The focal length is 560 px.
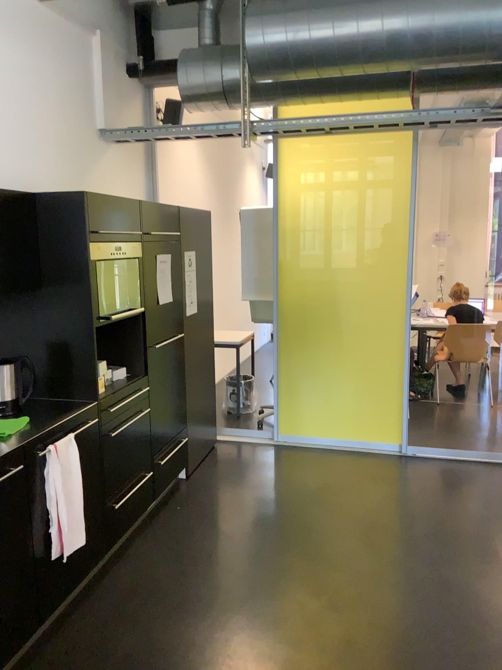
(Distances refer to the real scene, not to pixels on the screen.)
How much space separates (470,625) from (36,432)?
201 cm

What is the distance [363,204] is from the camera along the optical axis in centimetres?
415

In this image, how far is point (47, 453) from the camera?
2.22m

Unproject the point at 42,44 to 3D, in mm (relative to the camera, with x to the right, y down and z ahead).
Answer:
(-1175, -1598, 3135)

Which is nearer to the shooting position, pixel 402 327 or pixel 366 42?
pixel 366 42

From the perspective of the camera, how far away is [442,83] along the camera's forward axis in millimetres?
3332

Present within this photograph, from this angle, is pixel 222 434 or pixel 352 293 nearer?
pixel 352 293

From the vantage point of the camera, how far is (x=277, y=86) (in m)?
3.54

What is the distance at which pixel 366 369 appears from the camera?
4348 mm

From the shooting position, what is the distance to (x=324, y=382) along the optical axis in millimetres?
4445

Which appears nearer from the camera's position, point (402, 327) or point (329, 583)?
point (329, 583)

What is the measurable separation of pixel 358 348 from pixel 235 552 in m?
1.96

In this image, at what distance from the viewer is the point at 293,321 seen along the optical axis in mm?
4422

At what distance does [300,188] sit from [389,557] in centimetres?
266

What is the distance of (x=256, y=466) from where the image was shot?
4.10m

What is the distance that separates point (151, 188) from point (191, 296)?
1.19 m

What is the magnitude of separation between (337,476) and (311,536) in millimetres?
841

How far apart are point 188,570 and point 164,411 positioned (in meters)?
1.08

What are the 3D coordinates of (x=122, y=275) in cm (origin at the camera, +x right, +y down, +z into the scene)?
(-67, -28, 294)

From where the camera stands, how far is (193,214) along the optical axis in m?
3.83

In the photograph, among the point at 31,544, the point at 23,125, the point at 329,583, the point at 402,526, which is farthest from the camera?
the point at 402,526

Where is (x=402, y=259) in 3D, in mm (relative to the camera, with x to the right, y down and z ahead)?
(1142, -512, 4148)

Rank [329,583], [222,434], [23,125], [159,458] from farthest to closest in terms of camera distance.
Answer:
[222,434] > [159,458] > [23,125] > [329,583]
